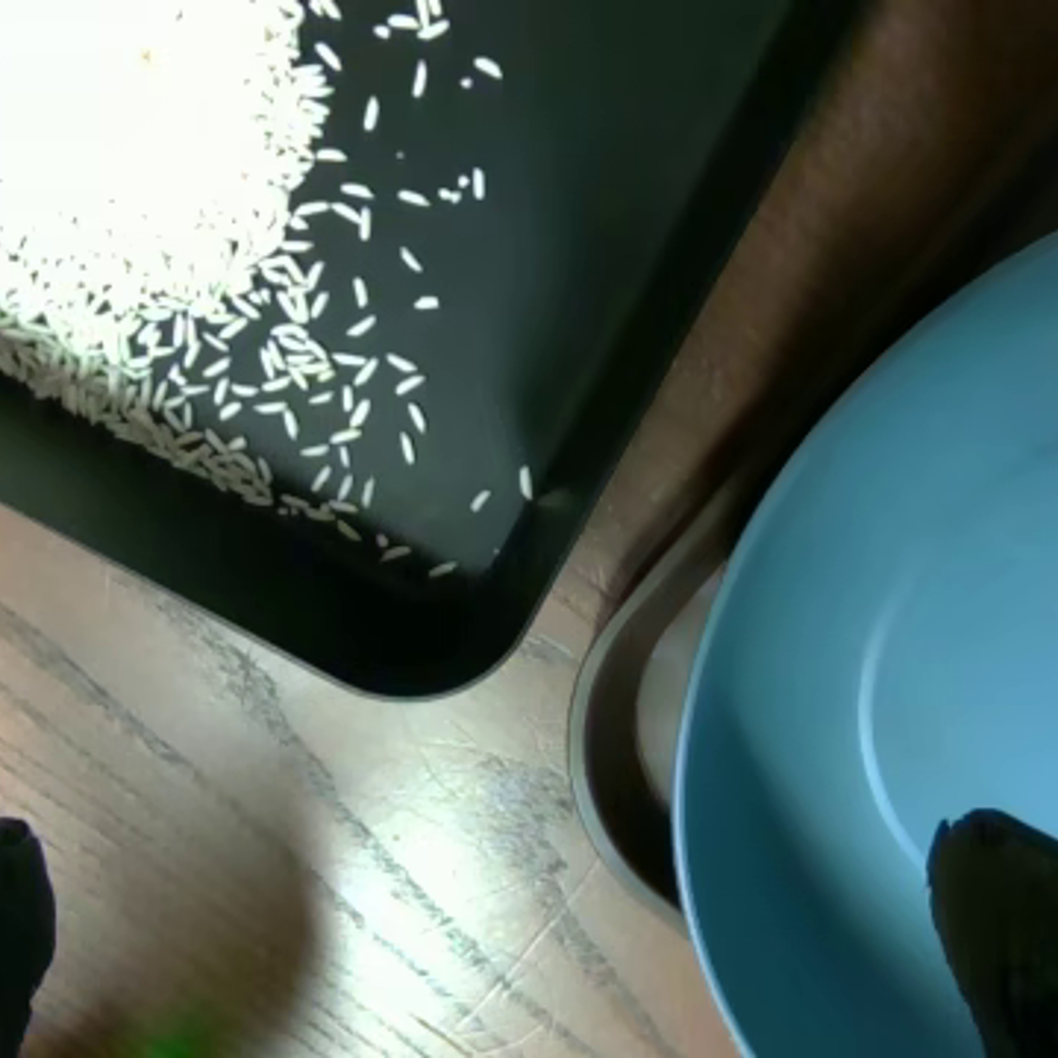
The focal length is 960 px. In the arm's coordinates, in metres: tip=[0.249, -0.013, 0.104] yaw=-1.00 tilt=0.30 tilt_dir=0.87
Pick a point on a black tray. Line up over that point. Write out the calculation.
Black tray: pixel (630, 133)
Going straight down, the gripper lands at: (518, 640)
Offset right in the image: about 0.019 m
Offset up in the image: about 0.094 m
Image right, in the arm's axes = (cos(yaw), sin(yaw)) = (cos(-1.00), sin(-1.00)) = (0.540, -0.841)
Image up, in the arm's axes = (-sin(yaw), cos(yaw)) = (0.841, 0.540)
Move = offset right * image right + offset up * image up = 0.019 * (0.540, -0.841) + 0.094 * (0.841, 0.540) = (0.089, 0.035) m
New position = tip + move = (0.249, -0.013) + (0.089, 0.035) = (0.338, 0.022) m
Distance to move = sqrt(0.089^2 + 0.035^2) = 0.096 m
Already lined up (within 0.02 m)? 0.096 >= 0.02, so no
